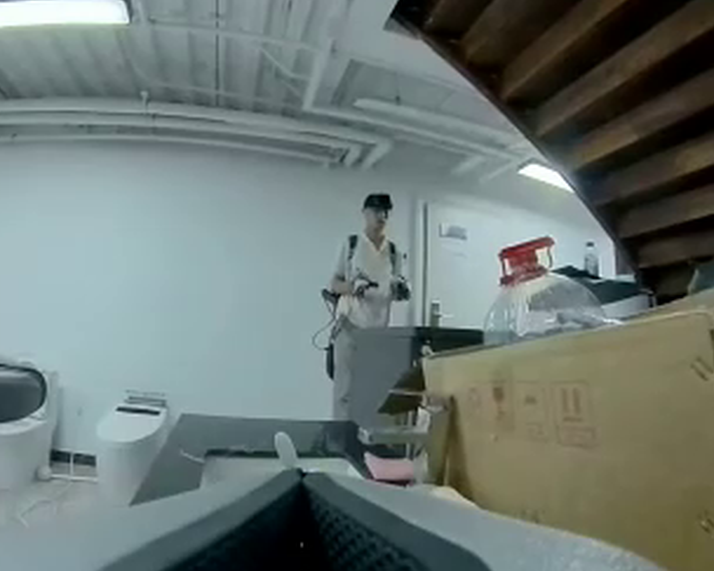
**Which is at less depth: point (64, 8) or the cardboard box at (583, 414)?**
Should be the cardboard box at (583, 414).

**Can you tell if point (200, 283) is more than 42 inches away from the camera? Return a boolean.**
true

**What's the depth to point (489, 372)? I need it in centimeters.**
Around 46.7 centimeters.

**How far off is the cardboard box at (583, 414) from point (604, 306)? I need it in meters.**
Best guess: 1.097 meters.

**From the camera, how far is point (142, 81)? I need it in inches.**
Estimated at 81.5 inches.

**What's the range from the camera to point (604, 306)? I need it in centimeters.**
It's 118.1 centimeters away.

